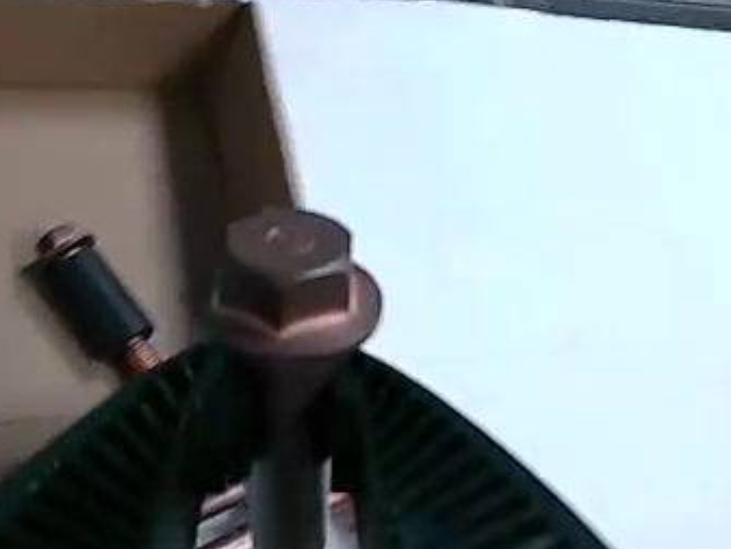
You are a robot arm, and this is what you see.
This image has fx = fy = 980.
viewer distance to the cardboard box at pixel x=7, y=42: 36.7 cm.
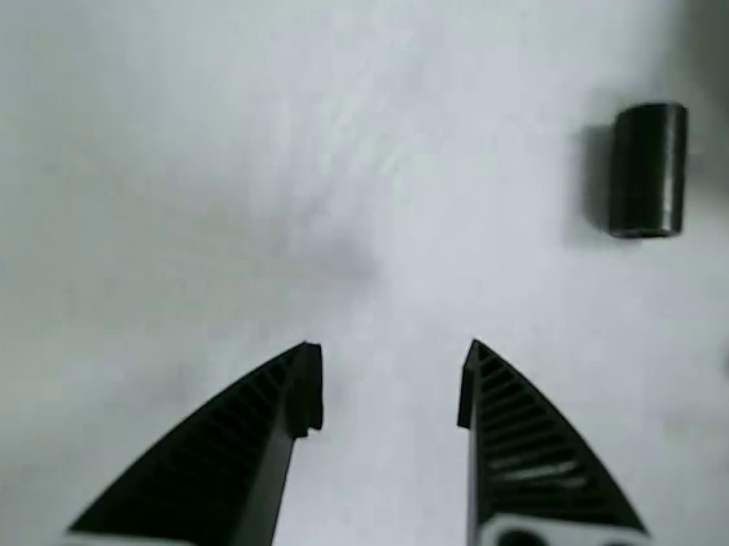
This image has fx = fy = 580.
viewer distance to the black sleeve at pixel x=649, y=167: 16.1 cm.
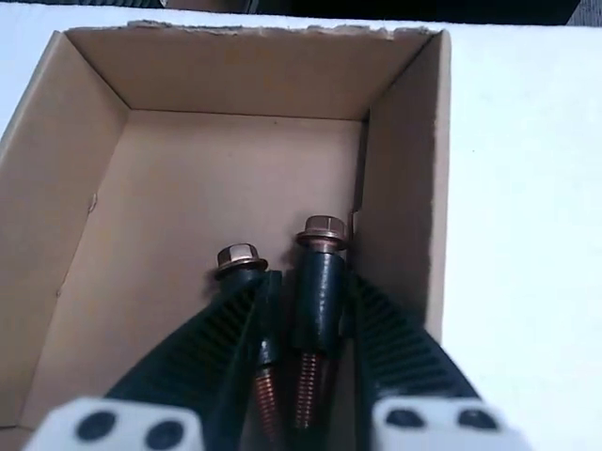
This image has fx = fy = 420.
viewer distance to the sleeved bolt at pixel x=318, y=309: 14.1 cm.
